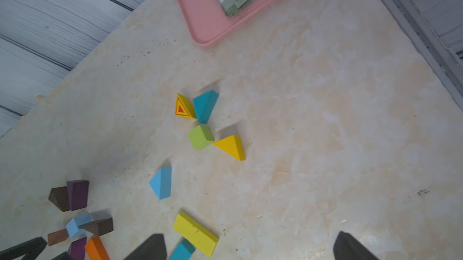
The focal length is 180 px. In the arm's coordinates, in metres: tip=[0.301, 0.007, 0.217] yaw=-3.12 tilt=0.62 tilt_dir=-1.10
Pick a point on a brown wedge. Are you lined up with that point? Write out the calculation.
Brown wedge: pixel (97, 226)
Going straight down, the gripper lands at: (289, 180)
Gap right in the picture ≈ -0.384 m
Gap up in the picture ≈ -0.103 m
Picture right, in the arm's axes = (cos(yaw), sin(yaw)) = (cos(-3.12), sin(-3.12)) = (-1.000, -0.022)
Picture up, in the arm's axes = (-sin(yaw), cos(yaw)) = (0.022, -1.000)
Move = gap right · picture right + gap up · picture up = -0.384 · (-1.000, -0.022) + (-0.103) · (0.022, -1.000) = (0.382, 0.111) m
Goal = tip + move = (0.301, 0.007) + (0.382, 0.111) = (0.683, 0.118) m
Length of the move = √(0.382² + 0.111²) = 0.398 m
Lined up (within 0.02 m)? 0.398 ≥ 0.02, so no
